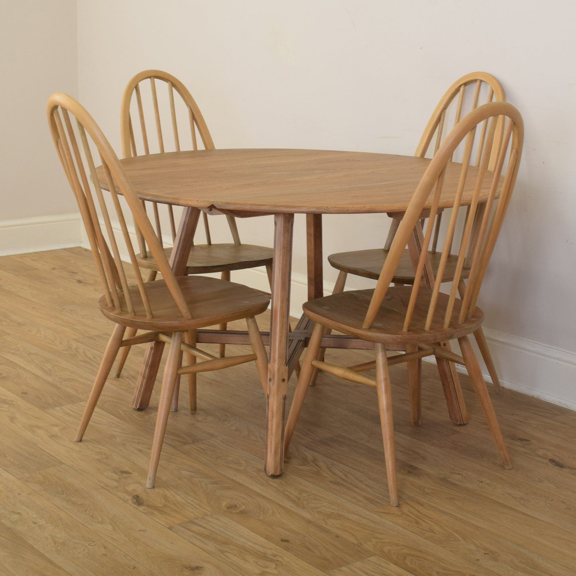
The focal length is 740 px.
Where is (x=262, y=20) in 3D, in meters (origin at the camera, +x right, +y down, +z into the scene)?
(-0.11, -1.14, 3.13)

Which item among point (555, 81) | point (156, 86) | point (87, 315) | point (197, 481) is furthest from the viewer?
point (156, 86)

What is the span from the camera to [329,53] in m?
2.90

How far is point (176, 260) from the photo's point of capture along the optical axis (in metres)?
2.22

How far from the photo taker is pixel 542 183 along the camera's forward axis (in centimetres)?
236

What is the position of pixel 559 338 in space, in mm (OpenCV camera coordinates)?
(887, 166, 2400)

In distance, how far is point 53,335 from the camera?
2861mm

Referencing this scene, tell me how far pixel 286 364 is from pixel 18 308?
1.73 metres

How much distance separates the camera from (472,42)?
8.03 feet

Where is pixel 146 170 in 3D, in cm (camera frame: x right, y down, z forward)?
(-41, -34, 211)

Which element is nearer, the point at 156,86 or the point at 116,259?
the point at 116,259

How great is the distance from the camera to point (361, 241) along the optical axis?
298cm

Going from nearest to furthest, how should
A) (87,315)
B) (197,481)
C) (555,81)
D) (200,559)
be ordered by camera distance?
(200,559), (197,481), (555,81), (87,315)

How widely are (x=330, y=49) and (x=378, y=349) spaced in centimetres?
156

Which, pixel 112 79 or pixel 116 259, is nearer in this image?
pixel 116 259

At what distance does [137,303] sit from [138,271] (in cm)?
19

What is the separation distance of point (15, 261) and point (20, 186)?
47 cm

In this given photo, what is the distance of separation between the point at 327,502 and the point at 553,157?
131cm

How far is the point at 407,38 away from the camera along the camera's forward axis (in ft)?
8.59

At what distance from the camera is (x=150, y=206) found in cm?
392

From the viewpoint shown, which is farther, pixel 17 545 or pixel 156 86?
pixel 156 86

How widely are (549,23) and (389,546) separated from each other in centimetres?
162

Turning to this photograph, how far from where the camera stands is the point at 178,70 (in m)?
3.59
